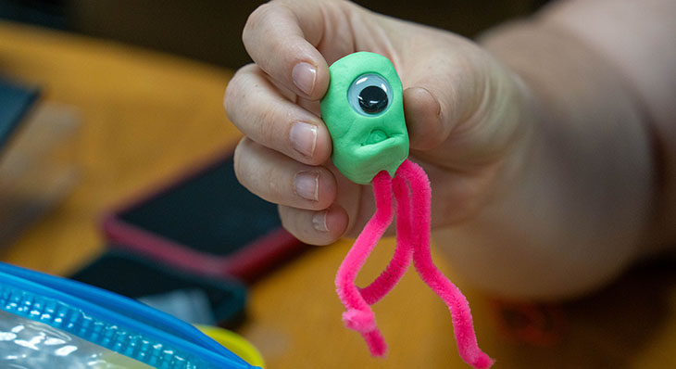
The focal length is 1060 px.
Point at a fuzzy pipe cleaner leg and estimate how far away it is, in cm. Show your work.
Position in the image: (357, 260)
Endpoints: (370, 351), (378, 173)
Apparent span = √((378 - 370)² + (351 - 173)²) = 178 px
Real span ≈ 6.2 cm
Depth = focal length × real span / apparent span = 1060 × 6.2 / 178 = 36.9 cm
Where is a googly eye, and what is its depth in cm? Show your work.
Position in the image: (369, 95)
Endpoints: (347, 95), (391, 94)
Apparent span = √((391 - 347)² + (95 - 94)²) = 44 px
Real span ≈ 1.5 cm
Depth = focal length × real span / apparent span = 1060 × 1.5 / 44 = 36.1 cm
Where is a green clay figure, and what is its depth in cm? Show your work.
Position in the image: (366, 117)
Endpoints: (359, 52), (370, 181)
Apparent span = √((370 - 359)² + (181 - 52)²) = 129 px
Real span ≈ 4.5 cm
Depth = focal length × real span / apparent span = 1060 × 4.5 / 129 = 37.0 cm
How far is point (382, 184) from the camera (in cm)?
37.9
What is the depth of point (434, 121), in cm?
39.2
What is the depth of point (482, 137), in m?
0.491
